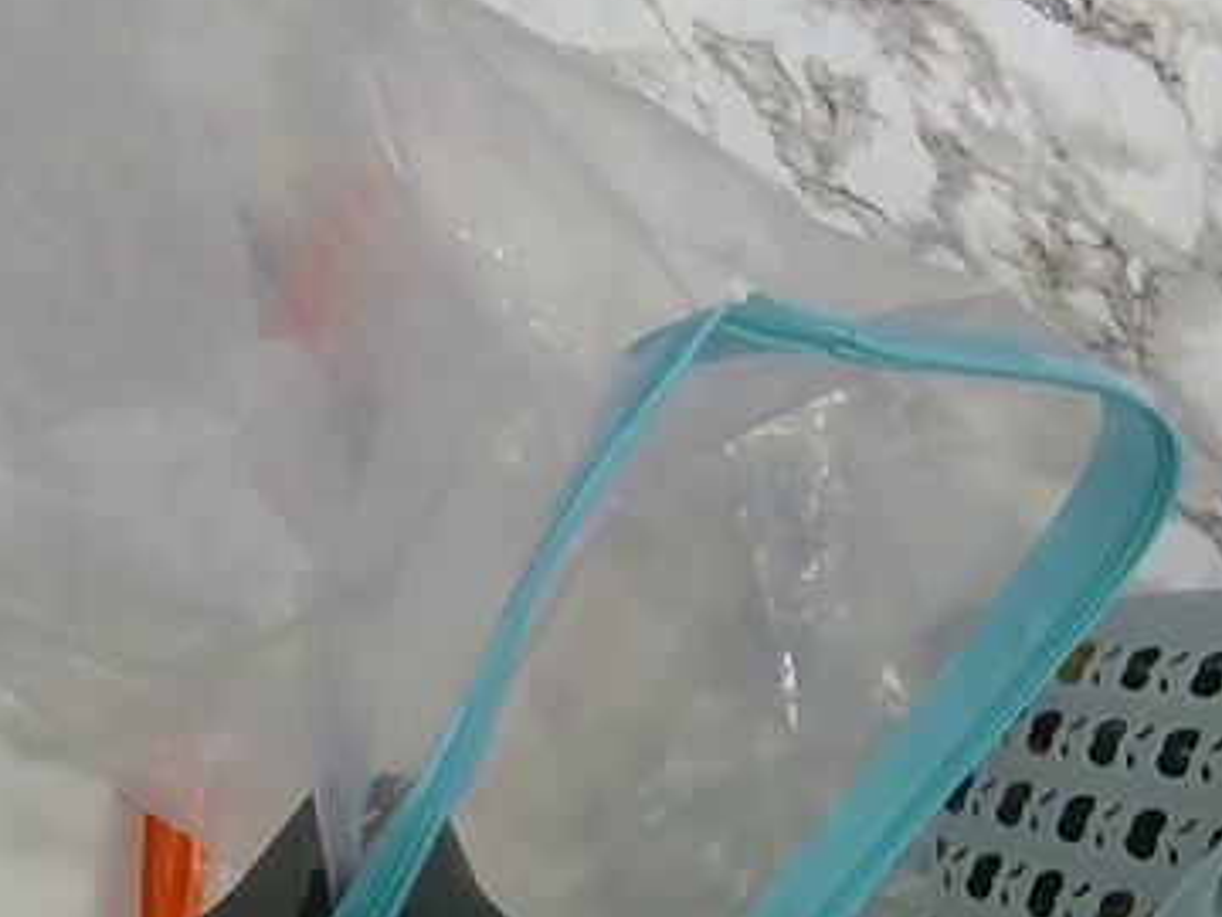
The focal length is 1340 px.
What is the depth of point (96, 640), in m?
0.35
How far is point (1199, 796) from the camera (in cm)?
31.2
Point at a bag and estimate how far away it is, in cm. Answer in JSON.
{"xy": [341, 402], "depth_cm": 37.5}
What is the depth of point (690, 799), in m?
0.43
